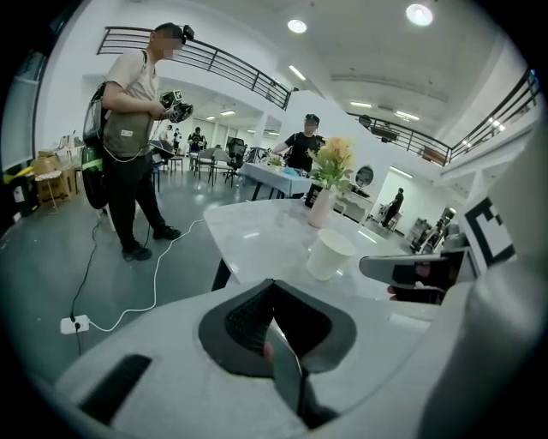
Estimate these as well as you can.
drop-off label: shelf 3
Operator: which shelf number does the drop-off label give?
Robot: shelf 3
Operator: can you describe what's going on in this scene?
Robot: it's a fisheye view of a big bright room with white walls, a grey-green floor and railings up above. a person wearing a headset and a backpack stands on the left holding some equipment, and other people are further back. up close there's a white table with a few things on it, and a dark gripper at the bottom of the view.
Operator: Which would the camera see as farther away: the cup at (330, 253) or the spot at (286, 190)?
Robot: The spot at (286, 190).
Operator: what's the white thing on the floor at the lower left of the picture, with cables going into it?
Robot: a power strip
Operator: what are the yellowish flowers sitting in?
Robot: a pink vase
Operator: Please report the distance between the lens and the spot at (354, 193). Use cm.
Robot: 280.2 cm.
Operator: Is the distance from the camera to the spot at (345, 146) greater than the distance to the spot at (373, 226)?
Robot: No.
